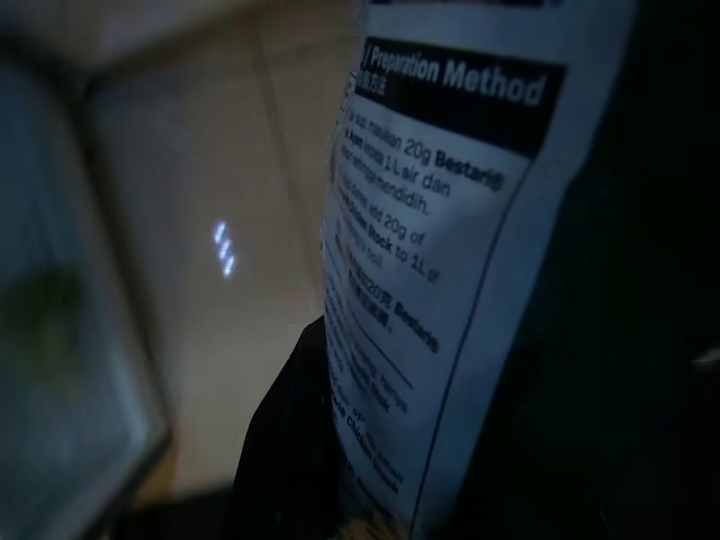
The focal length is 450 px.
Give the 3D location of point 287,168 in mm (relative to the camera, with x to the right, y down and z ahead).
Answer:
(-99, -140, 603)

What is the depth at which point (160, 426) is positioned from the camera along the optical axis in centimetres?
60.7

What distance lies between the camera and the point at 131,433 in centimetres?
56.6

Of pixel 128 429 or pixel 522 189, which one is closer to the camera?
pixel 522 189

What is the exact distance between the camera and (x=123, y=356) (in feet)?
1.878

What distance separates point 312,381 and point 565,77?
52 mm

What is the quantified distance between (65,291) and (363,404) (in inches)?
21.67

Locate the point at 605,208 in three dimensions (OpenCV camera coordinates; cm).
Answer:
(2.5, -0.6, 4.5)

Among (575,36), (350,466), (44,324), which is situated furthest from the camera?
(44,324)

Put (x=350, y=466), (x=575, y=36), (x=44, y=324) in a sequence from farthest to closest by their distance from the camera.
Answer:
(x=44, y=324) > (x=350, y=466) > (x=575, y=36)

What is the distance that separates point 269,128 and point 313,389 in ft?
1.908

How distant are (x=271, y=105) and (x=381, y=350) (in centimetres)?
59.9

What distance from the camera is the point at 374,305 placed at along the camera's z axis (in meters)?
0.059

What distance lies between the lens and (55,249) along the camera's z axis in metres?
0.498

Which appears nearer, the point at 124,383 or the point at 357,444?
the point at 357,444

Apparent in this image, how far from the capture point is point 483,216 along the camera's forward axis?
2.03 inches

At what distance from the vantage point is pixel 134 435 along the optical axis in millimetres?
565

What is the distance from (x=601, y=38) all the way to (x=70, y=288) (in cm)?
58.8

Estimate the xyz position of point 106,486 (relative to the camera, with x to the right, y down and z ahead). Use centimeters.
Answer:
(-26.4, 22.2, 46.0)

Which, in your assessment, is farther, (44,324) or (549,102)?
(44,324)

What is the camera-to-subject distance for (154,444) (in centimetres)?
57.7

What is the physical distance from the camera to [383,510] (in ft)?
0.197
